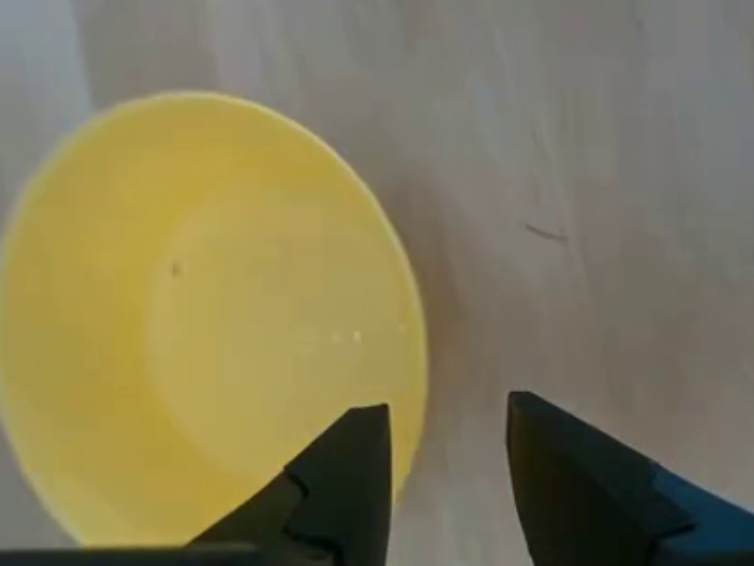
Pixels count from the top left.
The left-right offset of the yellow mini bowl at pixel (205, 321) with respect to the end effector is 66 millimetres to the left.
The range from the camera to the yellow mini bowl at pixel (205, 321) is 186 millimetres.
